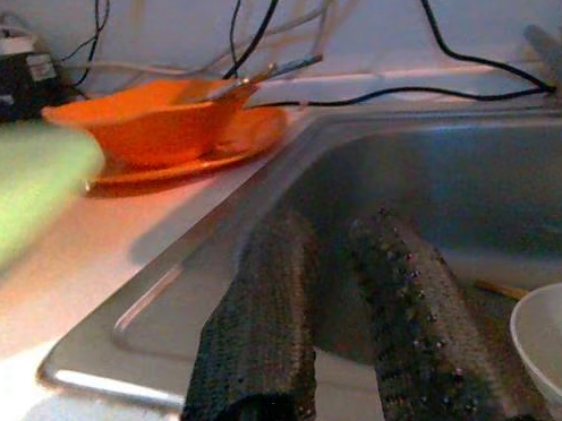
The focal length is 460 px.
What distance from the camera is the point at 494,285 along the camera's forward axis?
455 mm

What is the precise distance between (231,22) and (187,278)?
425 millimetres

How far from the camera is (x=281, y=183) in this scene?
0.359m

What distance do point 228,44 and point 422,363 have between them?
1.883 ft

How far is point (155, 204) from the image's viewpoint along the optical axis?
1.141 feet

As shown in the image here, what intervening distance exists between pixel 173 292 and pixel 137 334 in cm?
3.2

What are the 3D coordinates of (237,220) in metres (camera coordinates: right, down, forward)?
(-0.029, 0.006, 0.300)

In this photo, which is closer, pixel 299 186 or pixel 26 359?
pixel 26 359

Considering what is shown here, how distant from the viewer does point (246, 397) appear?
57mm

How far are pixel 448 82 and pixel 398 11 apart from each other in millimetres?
98

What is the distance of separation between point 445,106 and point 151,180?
0.317 meters

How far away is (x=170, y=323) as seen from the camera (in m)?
0.205

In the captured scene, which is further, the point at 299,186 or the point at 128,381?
the point at 299,186

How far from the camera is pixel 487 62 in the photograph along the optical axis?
0.456 metres

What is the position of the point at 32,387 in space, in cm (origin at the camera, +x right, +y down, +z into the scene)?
(-9.7, 6.9, 18.4)

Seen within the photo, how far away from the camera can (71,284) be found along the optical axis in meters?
0.251

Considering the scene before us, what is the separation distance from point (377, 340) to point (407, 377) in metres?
0.010

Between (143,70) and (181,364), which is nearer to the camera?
(181,364)

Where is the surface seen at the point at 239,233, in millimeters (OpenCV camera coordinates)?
(-25, 14, 281)

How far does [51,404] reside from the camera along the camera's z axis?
0.569 feet

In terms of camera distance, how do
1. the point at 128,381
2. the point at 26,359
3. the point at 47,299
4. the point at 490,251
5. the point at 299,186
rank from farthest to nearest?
1. the point at 490,251
2. the point at 299,186
3. the point at 47,299
4. the point at 26,359
5. the point at 128,381

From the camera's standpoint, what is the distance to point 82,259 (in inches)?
10.85

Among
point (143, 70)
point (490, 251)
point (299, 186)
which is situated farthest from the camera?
point (143, 70)
